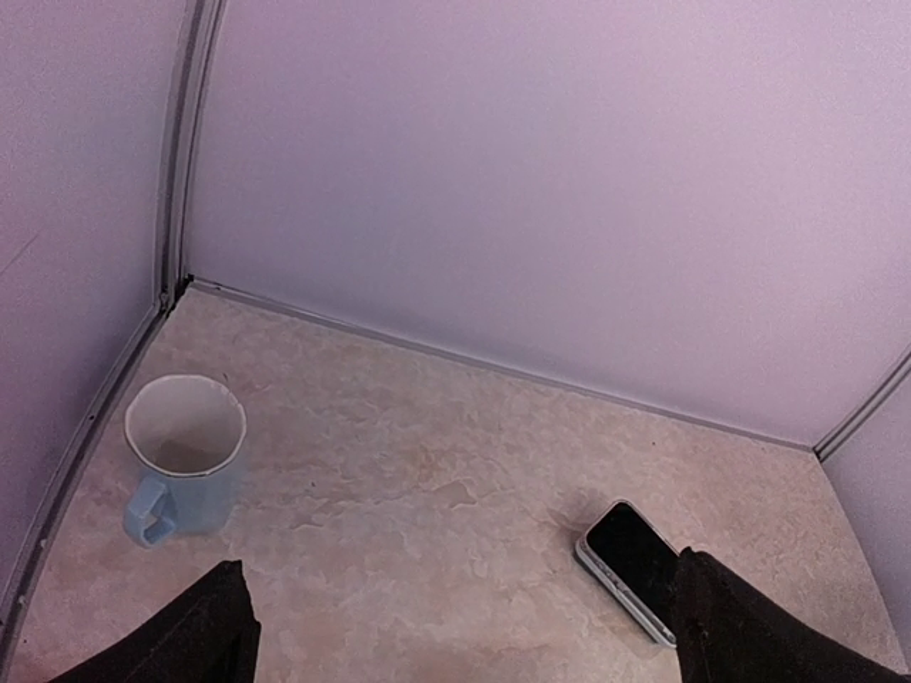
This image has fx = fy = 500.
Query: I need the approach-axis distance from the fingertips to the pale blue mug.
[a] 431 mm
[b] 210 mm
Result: b
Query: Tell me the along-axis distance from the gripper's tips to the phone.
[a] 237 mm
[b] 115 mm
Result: a
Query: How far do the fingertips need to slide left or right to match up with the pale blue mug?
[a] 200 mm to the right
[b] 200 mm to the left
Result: b
